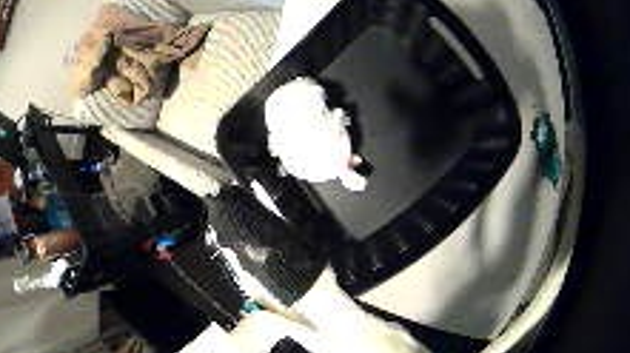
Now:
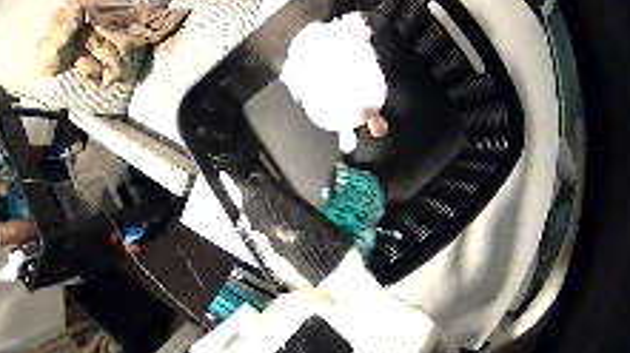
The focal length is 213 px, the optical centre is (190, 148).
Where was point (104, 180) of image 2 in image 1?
[138, 191]
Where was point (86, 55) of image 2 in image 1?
[117, 75]
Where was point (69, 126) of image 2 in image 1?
[103, 141]
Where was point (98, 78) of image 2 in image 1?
[129, 96]
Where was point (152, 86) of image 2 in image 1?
[180, 101]
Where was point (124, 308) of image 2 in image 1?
[157, 313]
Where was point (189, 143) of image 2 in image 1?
[226, 157]
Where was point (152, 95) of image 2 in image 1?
[180, 109]
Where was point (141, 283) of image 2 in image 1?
[174, 288]
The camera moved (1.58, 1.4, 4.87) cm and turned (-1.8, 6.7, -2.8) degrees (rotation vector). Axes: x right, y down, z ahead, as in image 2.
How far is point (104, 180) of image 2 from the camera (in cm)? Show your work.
In image 1: (138, 191)
Lens distortion: small
Without the rotation = (138, 191) rotated by (1.8, -6.7, 2.8) degrees = (109, 182)
Parallax in x = 109 - 104 = 5 px, too small to triangulate
Depth by eye: about 103.5 cm
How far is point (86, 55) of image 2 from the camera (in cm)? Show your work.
In image 1: (117, 75)
Lens distortion: too large to triangulate
Depth by eye: about 70.9 cm
